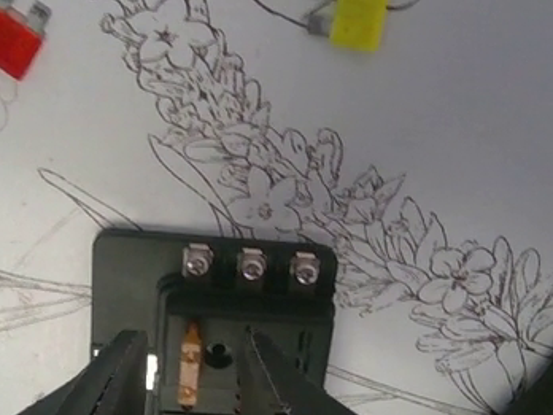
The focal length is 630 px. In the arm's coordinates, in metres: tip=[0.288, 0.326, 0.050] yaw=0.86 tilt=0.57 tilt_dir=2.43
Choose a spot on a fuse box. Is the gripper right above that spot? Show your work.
Fuse box: at (215, 266)
Going straight down, the gripper lands at: (181, 311)
Offset right in the picture: about 0.009 m
Offset up in the picture: about 0.009 m
Picture right, in the arm's axes = (cos(yaw), sin(yaw)) = (cos(0.86), sin(0.86)) = (0.652, 0.758)
Picture up, in the arm's axes = (-sin(yaw), cos(yaw)) = (-0.758, 0.652)
Move = offset right * picture right + offset up * picture up = 0.009 * (0.652, 0.758) + 0.009 * (-0.758, 0.652) = (-0.001, 0.013) m
Target = tip + move = (0.288, 0.326) + (-0.001, 0.013) = (0.287, 0.339) m
Distance to move = sqrt((-0.001)^2 + 0.013^2) = 0.013 m
Lined up (within 0.02 m)? 0.013 < 0.02, so yes
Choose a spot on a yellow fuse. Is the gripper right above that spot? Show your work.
Yellow fuse: at (361, 10)
Going straight down, the gripper lands at: (181, 311)
Offset right in the picture: about 0.046 m
Offset up in the picture: about 0.078 m
Picture right, in the arm's axes = (cos(yaw), sin(yaw)) = (cos(0.86), sin(0.86)) = (0.652, 0.758)
Picture up, in the arm's axes = (-sin(yaw), cos(yaw)) = (-0.758, 0.652)
Move = offset right * picture right + offset up * picture up = 0.046 * (0.652, 0.758) + 0.078 * (-0.758, 0.652) = (-0.029, 0.086) m
Target = tip + move = (0.288, 0.326) + (-0.029, 0.086) = (0.259, 0.412) m
Distance to move = sqrt((-0.029)^2 + 0.086^2) = 0.091 m
Lined up (within 0.02 m)? 0.091 >= 0.02, so no
